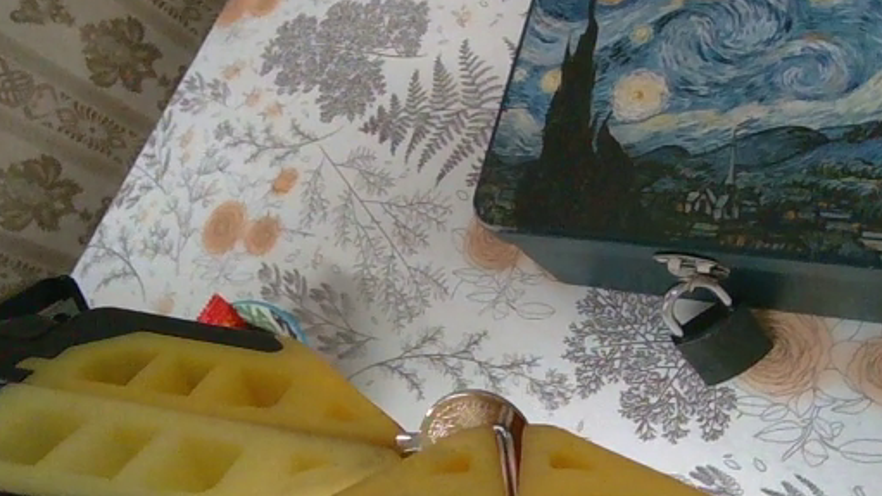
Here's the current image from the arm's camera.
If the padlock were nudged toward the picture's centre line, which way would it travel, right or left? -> left
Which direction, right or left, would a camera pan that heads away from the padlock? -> left
